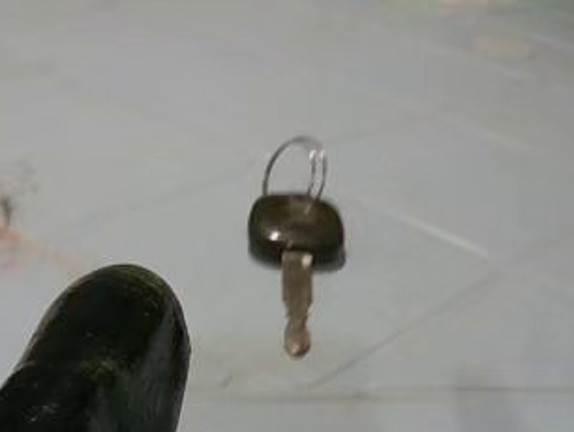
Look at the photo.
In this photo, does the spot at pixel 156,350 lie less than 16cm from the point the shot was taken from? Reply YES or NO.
YES

